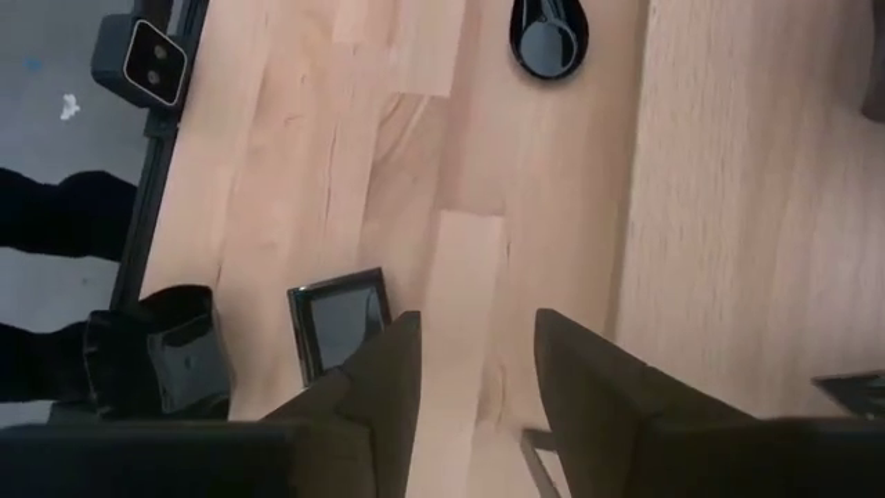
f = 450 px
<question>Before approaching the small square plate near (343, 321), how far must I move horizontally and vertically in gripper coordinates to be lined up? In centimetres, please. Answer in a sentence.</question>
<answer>The alignment correction needed for the small square plate near (343, 321) in the gripper's own frame is 7.0 centimetres left and 8.1 centimetres down.</answer>
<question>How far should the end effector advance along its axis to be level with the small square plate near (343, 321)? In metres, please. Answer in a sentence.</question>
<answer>To be level with the small square plate near (343, 321), the gripper must still advance 0.148 metres.</answer>
